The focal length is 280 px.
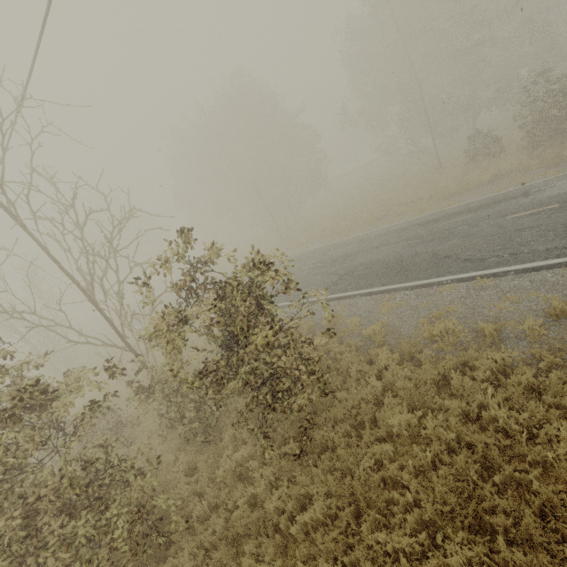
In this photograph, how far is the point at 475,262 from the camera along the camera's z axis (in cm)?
957

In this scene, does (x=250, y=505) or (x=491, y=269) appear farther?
(x=491, y=269)

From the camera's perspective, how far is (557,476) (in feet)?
14.4

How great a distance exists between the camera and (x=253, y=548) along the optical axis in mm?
5348

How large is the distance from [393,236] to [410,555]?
12.9 m

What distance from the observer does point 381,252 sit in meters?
13.8

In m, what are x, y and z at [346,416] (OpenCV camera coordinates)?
(1.47, 3.10, 6.58)

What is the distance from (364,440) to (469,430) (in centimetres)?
201

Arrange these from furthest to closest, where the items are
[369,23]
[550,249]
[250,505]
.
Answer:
[369,23] > [550,249] > [250,505]

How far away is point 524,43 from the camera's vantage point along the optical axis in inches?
825

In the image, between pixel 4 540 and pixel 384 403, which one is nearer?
pixel 4 540

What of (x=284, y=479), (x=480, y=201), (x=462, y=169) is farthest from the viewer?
(x=462, y=169)

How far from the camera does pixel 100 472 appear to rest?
595 cm

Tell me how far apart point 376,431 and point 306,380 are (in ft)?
6.97

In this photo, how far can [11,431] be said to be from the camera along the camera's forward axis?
4.47 m

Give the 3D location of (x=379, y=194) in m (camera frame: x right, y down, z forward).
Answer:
(8.49, -7.86, 25.03)

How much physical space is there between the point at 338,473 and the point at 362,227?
16.7 meters

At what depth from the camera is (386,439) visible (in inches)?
238

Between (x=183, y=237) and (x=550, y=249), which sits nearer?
(x=183, y=237)

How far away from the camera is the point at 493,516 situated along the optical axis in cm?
437
